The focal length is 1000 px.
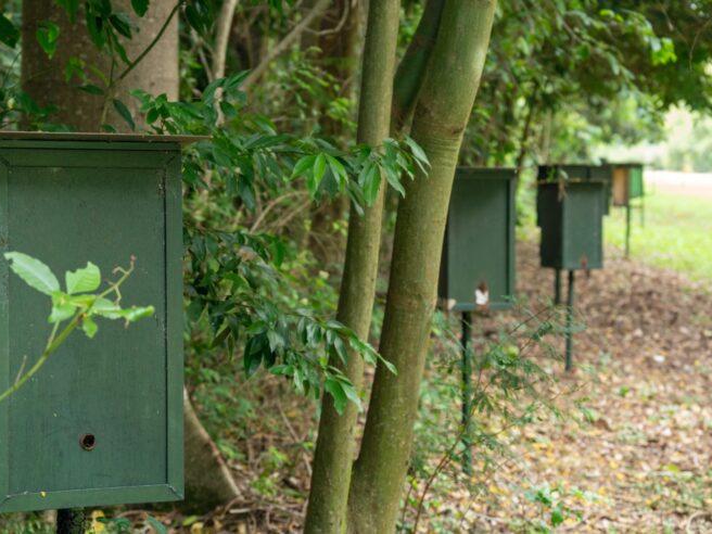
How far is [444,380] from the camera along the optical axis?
574cm

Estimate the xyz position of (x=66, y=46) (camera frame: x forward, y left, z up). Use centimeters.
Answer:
(473, 137, 104)

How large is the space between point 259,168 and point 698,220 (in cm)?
2225

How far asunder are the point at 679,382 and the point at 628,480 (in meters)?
2.86

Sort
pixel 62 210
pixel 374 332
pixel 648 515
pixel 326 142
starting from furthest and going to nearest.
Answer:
pixel 374 332 > pixel 648 515 > pixel 326 142 > pixel 62 210

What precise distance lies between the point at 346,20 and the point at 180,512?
4.63 metres

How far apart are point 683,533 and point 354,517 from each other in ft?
7.28

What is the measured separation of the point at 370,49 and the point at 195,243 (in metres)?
0.99

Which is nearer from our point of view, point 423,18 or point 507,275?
point 423,18

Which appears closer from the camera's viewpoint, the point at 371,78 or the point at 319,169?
the point at 319,169

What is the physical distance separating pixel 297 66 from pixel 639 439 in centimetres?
364

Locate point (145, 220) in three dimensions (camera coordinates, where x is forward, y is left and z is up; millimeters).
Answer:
(2851, 597, 131)

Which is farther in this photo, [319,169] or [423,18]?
[423,18]

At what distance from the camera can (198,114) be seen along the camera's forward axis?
316cm

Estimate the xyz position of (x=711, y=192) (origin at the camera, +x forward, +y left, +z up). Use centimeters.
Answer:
(3531, -1256, 263)

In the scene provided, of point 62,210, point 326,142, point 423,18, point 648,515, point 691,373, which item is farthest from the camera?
point 691,373

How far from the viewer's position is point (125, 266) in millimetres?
2827

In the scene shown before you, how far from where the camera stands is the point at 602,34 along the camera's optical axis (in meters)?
9.90

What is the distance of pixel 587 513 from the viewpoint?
570 centimetres

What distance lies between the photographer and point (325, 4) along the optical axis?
6.32 m

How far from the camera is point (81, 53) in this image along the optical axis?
4.73 m

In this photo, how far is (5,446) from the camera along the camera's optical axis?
2749 mm

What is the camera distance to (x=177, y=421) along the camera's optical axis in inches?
116
